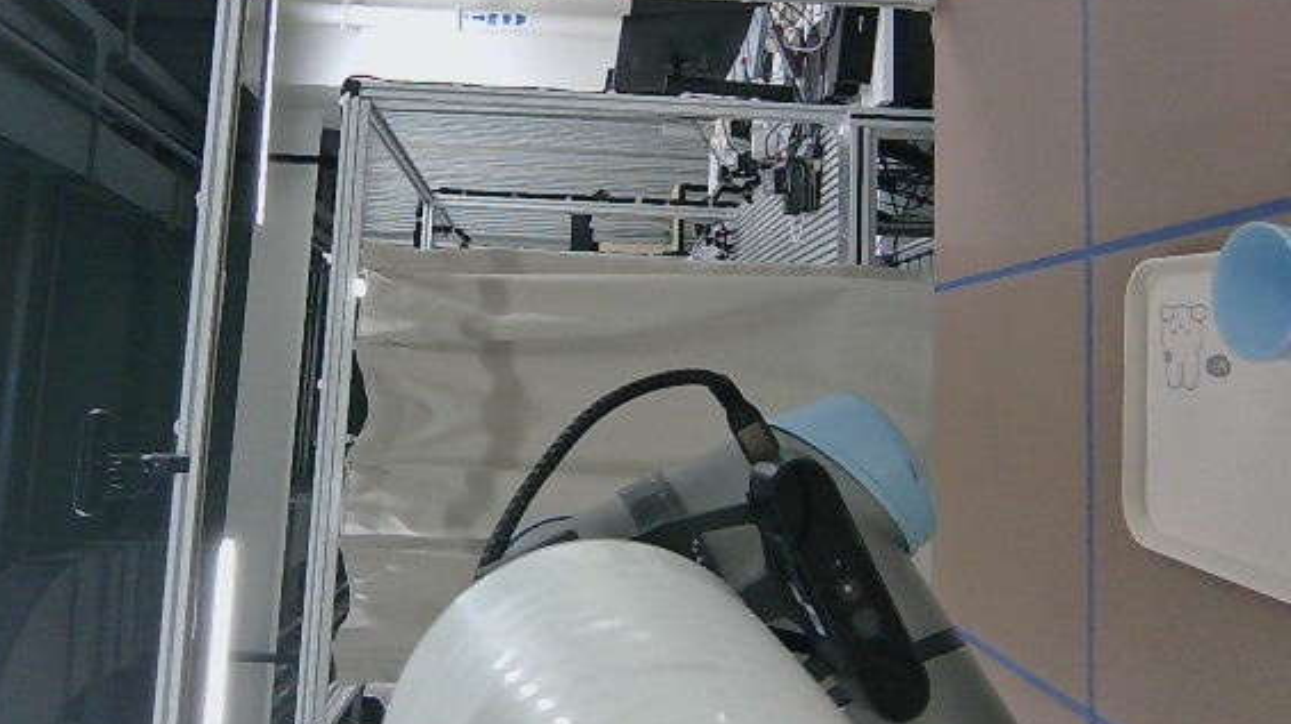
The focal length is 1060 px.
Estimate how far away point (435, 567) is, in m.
1.883
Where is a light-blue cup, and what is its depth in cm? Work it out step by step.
Location: (1253, 270)
Endpoints: (1251, 224), (1251, 359)
Span in pixels = 359 − 224 = 135 px
True span ≈ 7.5 cm
Distance = focal length × true span / span in pixels = 1060 × 7.5 / 135 = 58.9 cm
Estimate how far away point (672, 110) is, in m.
2.064
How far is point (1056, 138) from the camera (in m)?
1.013
